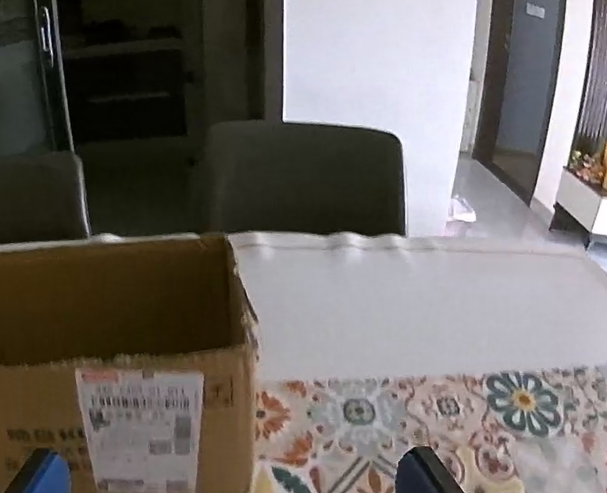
Now determine: pixel (469, 309) or pixel (549, 62), which is farther from the camera?
=> Pixel (549, 62).
what depth is pixel (373, 4) at
=> 1.33 m.
camera to pixel (491, 127) distance pls
=> 3.64 m.
distance camera pixel (136, 105)
=> 3.12 m.
